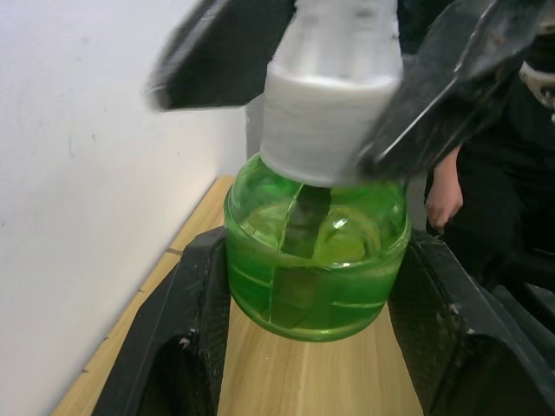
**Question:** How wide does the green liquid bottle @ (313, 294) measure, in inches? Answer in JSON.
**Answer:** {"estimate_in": 1.4}

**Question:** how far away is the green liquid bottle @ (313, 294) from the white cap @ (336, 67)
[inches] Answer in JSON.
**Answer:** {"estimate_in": 1.7}

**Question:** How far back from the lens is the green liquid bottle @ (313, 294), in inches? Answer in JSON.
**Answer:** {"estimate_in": 2.7}

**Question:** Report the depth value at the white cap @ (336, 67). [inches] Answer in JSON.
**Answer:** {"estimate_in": 2.1}

